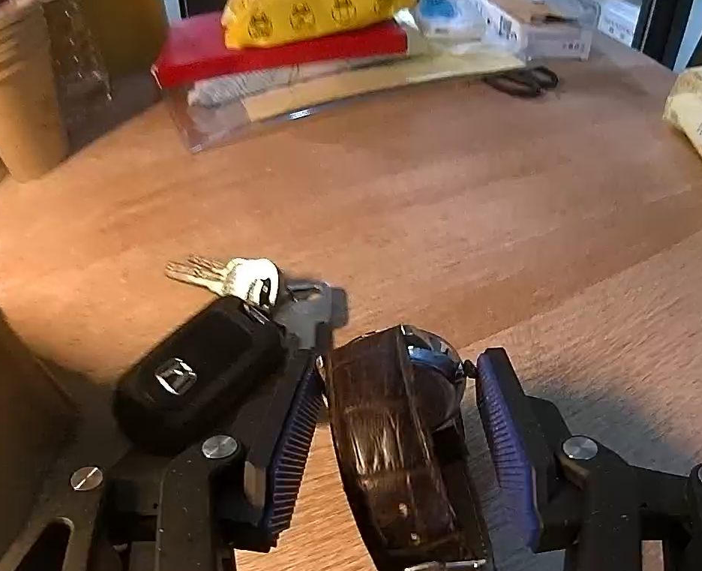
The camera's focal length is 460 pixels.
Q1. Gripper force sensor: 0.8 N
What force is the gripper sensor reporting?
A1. 0.8 N

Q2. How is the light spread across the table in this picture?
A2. Warm light brightens the left side of the table, while the lower corners are more shadowed.

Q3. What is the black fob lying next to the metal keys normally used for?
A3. It is normally used to lock, unlock and start a car.

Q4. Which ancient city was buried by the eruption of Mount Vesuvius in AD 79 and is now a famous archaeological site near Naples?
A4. The city was Pompeii.

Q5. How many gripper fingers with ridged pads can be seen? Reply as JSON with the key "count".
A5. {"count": 2}

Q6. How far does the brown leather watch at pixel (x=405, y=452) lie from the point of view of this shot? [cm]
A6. 9.1 centimetres.

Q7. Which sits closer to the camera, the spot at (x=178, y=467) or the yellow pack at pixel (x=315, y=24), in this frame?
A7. The spot at (x=178, y=467).

